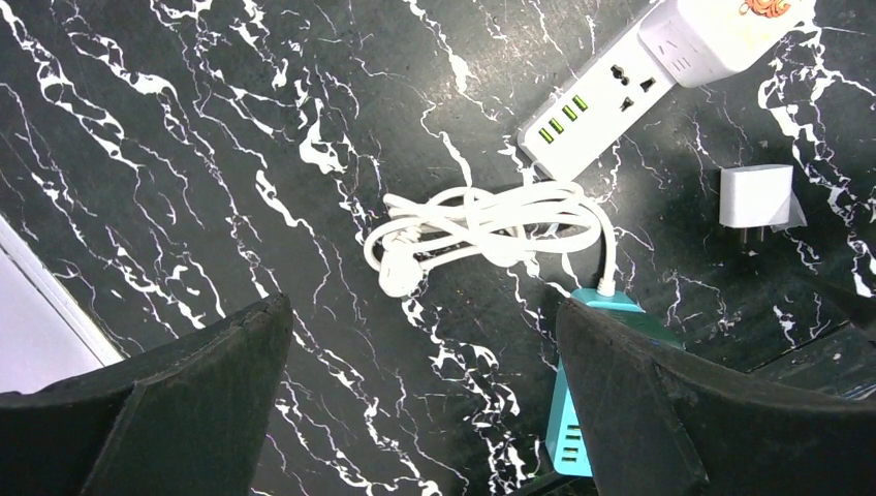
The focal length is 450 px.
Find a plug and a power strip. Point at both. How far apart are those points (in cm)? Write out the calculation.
Plug: at (755, 186), depth ≈ 32.1 cm
Power strip: at (579, 123), depth ≈ 31.2 cm
Gap across the image ≈ 13.9 cm
Depth gap = 32.1 − 31.2 = 0.9 cm
Total distance = √(gap across the image² + depth gap²) = √(13.9² + 0.9²) = 13.9 cm
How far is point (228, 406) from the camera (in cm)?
10.4
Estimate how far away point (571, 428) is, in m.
0.370
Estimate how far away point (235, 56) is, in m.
0.337
